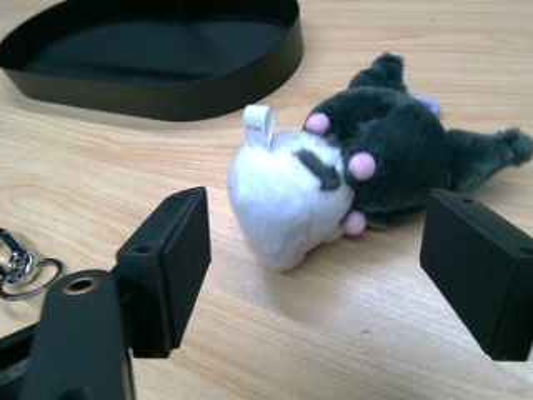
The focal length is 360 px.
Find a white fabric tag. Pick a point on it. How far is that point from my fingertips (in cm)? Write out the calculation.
Where the fingertips would meet: pixel (314, 220), depth ~ 11.2 cm
White fabric tag: pixel (259, 117), depth ~ 13.7 cm
Ahead = object depth - fingertip depth = 13.7 - 11.2 = 2.5 cm
Right of the fingertips ~ -1.9 cm
Down from the fingertips ~ -3.8 cm
Distance = sqrt(ahead**2 + right**2 + down**2) = sqrt(2.5**2 + (-1.9)**2 + (-3.8)**2) = 4.9 cm
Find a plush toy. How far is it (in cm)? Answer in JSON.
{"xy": [343, 175], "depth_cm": 14.5}
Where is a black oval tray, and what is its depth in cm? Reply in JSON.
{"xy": [167, 60], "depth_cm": 31.5}
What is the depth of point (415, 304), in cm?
14.8
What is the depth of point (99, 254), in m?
0.194
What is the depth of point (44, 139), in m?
0.277
